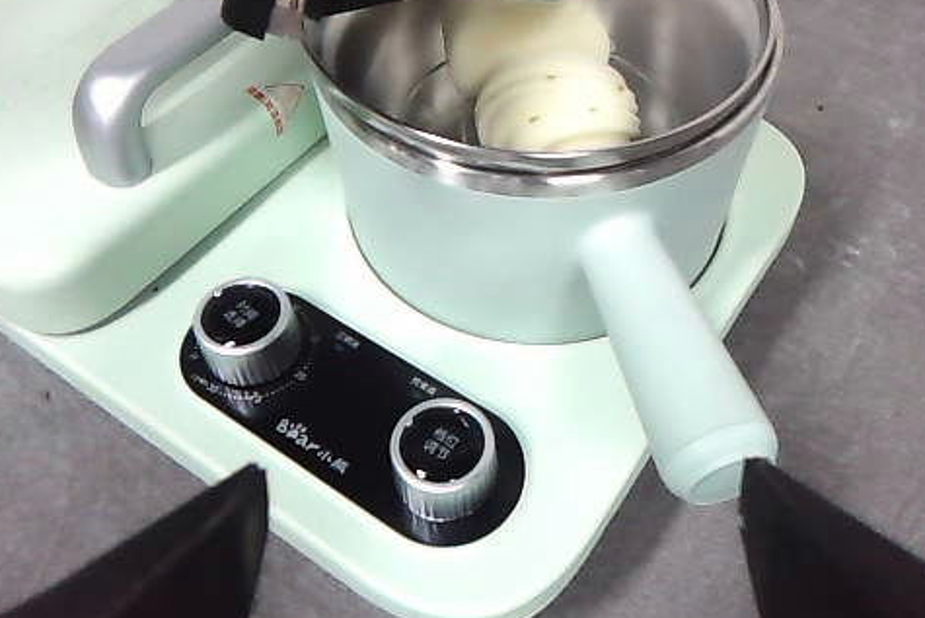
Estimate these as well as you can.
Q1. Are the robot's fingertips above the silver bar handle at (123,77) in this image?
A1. No

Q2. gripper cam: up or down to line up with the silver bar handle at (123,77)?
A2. Up

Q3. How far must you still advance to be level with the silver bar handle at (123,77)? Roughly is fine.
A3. Roughly 8 inches

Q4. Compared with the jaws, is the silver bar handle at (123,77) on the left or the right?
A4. Left

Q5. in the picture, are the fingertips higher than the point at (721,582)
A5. Yes

